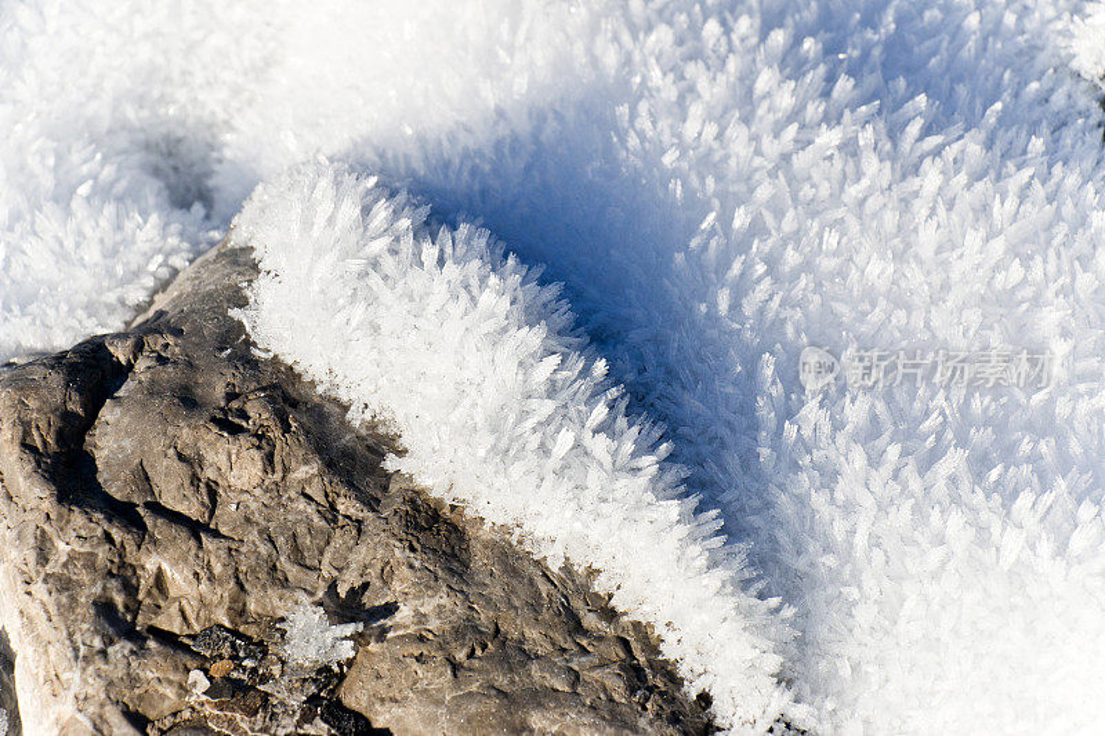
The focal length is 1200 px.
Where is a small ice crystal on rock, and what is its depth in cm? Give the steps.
Location: (316, 638)
Edges: (279, 624), (355, 649)
Span in pixels = sqrt((355 - 279)^2 + (649 - 624)^2) = 80 px
Physical span ≈ 3.3 cm
Distance = focal length * physical span / span in pixels = 1200 * 3.3 / 80 = 49.5 cm
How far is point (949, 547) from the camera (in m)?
0.53
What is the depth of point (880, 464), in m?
0.55
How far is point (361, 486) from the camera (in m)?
0.53
